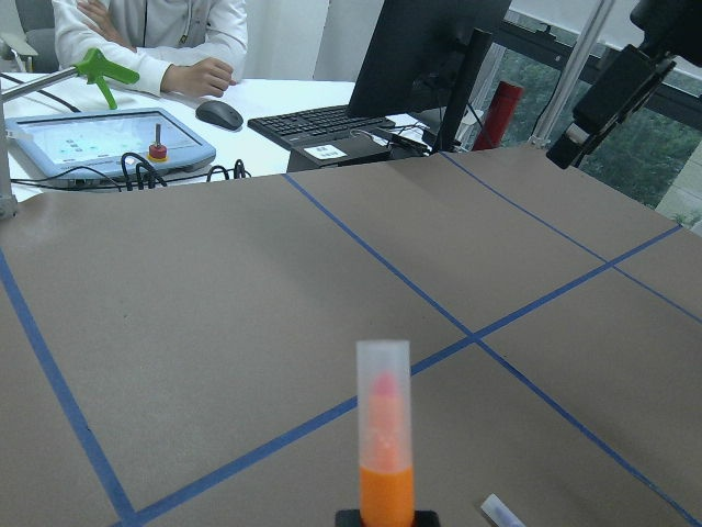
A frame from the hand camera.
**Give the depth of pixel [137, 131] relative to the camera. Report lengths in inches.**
Approx. 37.7 in.

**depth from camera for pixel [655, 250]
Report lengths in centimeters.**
Approx. 94.7 cm.

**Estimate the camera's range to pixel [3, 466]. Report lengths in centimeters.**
Approx. 33.9 cm.

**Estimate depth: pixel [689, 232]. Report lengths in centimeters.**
Approx. 108.1 cm.

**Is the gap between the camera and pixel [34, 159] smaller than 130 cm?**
Yes.

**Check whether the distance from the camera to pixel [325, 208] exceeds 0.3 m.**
Yes.

